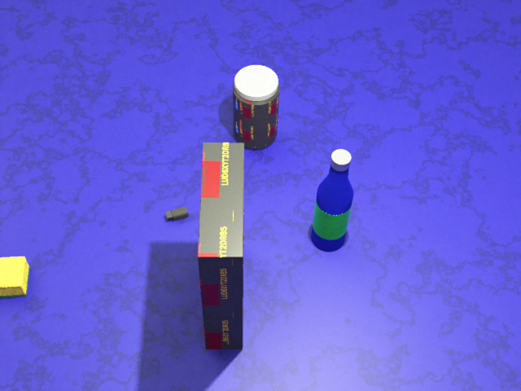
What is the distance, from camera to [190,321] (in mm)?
1297

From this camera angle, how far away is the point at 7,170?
1.47 m

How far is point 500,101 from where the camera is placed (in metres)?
1.60

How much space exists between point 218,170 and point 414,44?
0.75m

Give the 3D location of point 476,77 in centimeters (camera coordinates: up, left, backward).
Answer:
(24.4, -44.9, -163.4)

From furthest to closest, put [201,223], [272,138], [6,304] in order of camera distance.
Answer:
1. [272,138]
2. [6,304]
3. [201,223]

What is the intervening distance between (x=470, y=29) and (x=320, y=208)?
0.68 meters

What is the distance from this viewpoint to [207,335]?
1225mm

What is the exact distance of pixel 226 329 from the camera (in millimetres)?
1209

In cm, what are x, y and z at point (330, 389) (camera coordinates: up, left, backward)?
(-30.4, -11.0, -123.3)

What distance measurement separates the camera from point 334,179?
1234mm

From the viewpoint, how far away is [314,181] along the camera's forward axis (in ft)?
4.82

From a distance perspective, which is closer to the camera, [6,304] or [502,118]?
[6,304]

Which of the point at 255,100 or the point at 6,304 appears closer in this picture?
the point at 6,304

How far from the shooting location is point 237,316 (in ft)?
3.85

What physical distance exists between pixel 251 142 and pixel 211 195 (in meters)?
0.41

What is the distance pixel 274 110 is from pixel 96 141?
354mm

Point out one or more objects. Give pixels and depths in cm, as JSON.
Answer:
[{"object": "jar", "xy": [256, 107], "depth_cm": 140.6}, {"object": "box", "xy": [221, 244], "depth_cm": 104.5}]
